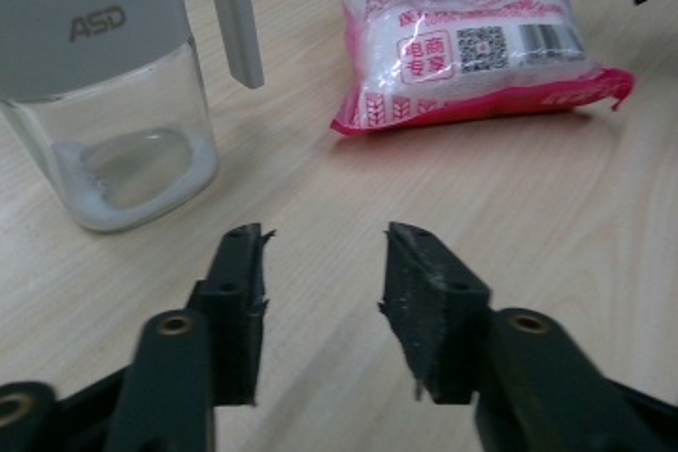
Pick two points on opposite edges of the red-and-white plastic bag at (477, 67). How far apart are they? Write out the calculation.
Physical size ≈ 11.9 cm
Opposite edges: (354, 67), (601, 67)
Size in the image = 601 - 354 = 247 px
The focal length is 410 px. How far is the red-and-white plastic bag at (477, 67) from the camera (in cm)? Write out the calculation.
Depth = focal length × physical size / size in the image = 410 × 11.9 / 247 = 19.8 cm
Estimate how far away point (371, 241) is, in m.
0.17
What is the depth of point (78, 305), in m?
0.15
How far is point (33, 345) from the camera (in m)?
0.14
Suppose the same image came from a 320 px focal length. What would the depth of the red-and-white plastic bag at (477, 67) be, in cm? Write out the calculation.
Depth = focal length × physical size / size in the image = 320 × 11.9 / 247 = 15.4 cm
